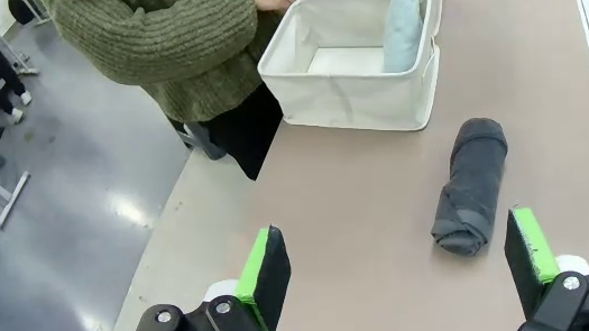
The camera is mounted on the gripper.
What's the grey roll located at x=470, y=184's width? Roughly 7.5 cm.
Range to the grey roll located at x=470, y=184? I'd say 53.2 cm.
